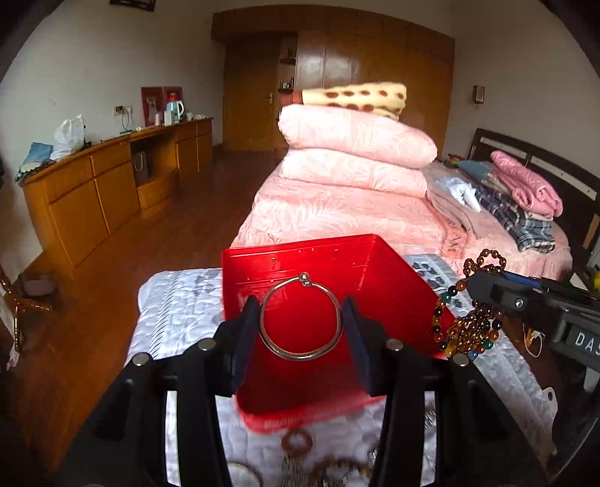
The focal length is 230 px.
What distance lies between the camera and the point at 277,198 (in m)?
0.780

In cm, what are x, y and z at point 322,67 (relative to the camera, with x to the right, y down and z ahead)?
(29.2, -248.4, 250.1)

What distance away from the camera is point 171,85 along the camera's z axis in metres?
1.906

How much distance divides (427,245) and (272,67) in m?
3.724

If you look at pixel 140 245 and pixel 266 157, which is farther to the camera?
pixel 266 157

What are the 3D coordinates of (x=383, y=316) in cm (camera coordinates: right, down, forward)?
(12.1, 10.5, 31.8)

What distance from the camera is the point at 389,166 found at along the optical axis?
866 mm

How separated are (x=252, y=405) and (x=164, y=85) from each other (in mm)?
2958

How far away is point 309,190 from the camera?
852 millimetres

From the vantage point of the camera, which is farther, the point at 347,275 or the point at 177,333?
the point at 347,275

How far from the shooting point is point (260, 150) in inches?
146.12

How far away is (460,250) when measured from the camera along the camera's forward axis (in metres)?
0.756

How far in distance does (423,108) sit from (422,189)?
2802mm

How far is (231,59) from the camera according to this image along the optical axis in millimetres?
2837

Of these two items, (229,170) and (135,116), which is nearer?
(135,116)

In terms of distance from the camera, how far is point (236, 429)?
170mm

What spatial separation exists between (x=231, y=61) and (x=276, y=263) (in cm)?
422.5

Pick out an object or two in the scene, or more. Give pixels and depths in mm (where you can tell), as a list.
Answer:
- red tin [390, 285]: 348 mm
- thin metal bangle [301, 317]
